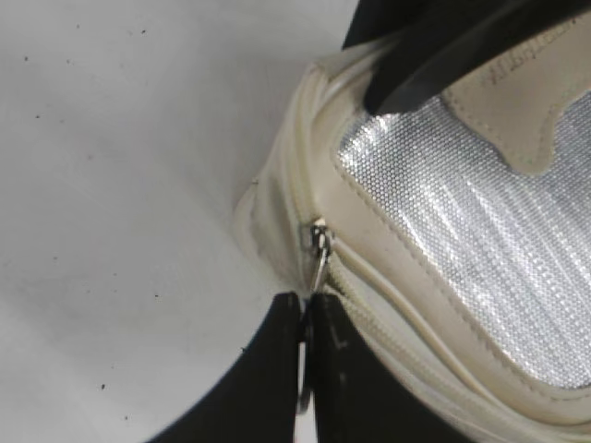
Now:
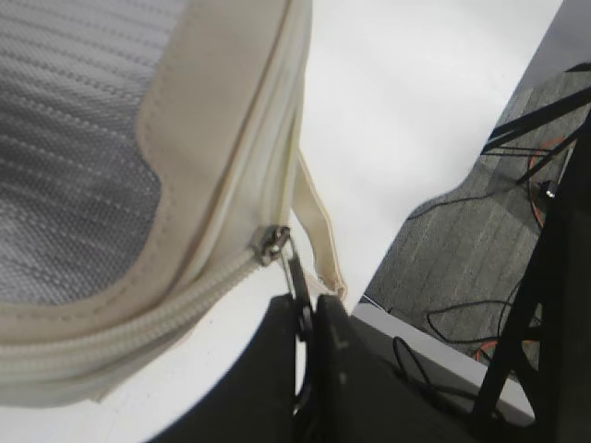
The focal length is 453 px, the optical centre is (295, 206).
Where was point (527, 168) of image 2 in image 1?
out of view
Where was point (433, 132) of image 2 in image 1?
out of view
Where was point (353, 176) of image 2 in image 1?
out of view
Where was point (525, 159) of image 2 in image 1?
out of view
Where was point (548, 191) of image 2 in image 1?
out of view
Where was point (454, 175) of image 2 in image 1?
out of view
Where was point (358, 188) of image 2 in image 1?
out of view
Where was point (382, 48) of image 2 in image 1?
out of view
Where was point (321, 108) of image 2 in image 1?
out of view
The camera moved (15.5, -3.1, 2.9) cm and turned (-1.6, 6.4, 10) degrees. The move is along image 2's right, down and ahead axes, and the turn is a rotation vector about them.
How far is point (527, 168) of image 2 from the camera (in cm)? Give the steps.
Same point in image 1: out of view, so can't triangulate
Depth by eye ≈ 178.5 cm
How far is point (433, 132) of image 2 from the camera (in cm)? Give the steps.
Same point in image 1: out of view, so can't triangulate
Depth by eye ≈ 35.2 cm
